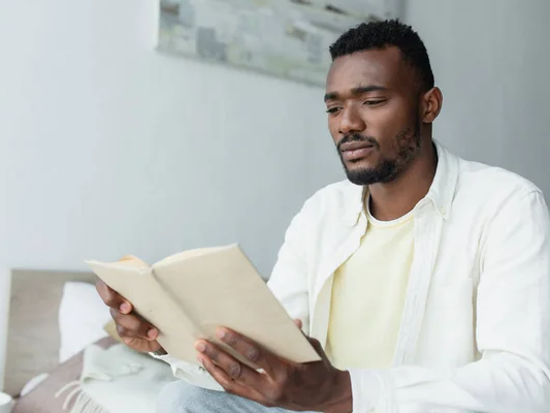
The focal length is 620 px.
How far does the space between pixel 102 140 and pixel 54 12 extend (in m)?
0.38

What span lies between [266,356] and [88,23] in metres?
1.38

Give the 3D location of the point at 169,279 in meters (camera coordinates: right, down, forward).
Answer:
(-0.12, 0.08, 0.72)

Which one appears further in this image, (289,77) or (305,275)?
(289,77)

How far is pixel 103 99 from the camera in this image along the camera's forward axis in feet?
6.03

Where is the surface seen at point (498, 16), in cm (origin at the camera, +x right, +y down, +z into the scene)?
(111, -95, 307)

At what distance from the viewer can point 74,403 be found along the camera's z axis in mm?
1371

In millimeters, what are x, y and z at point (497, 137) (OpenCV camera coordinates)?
(1103, -340, 3055)

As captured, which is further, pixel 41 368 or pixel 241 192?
pixel 241 192

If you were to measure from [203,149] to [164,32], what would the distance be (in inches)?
15.0

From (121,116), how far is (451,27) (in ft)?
5.48

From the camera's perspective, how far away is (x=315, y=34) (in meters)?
2.24

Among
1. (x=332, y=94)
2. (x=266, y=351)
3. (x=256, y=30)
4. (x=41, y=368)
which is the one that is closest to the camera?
(x=266, y=351)

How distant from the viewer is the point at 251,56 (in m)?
2.08

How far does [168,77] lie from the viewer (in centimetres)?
195

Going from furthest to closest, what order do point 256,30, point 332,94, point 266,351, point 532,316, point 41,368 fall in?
1. point 256,30
2. point 41,368
3. point 332,94
4. point 532,316
5. point 266,351

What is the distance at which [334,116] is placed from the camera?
1.24m

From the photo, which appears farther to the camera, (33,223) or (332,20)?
(332,20)

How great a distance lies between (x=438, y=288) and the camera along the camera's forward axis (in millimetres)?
1107

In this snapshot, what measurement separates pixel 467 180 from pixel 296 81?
1158mm

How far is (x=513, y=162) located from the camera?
10.4ft

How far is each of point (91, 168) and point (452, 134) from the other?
1.68m

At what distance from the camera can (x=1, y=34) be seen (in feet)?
5.53
